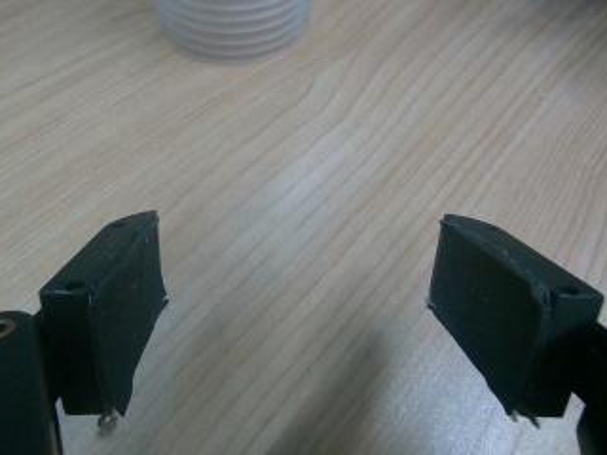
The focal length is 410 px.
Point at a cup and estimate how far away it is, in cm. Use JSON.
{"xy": [228, 31], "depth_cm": 15.7}
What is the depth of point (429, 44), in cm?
18.2
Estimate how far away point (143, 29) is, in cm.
18.8
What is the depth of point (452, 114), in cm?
15.9
